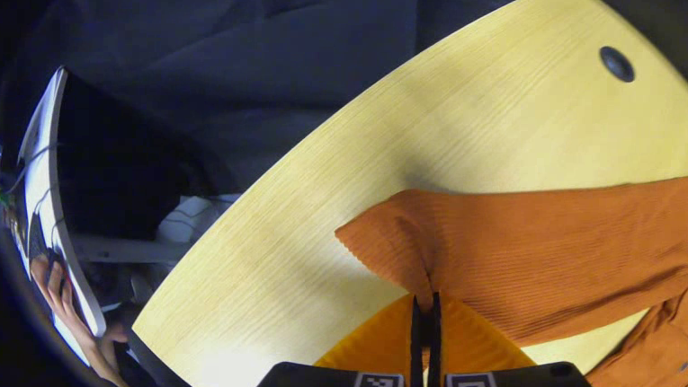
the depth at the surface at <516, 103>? 7.7 inches
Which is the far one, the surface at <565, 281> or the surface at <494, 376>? the surface at <565, 281>
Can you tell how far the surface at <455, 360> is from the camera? 3.2 inches
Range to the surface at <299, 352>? 7.5 inches
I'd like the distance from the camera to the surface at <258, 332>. 7.8 inches
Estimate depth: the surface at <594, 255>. 6.3 inches
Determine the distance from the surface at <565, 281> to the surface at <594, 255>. 1.5 inches
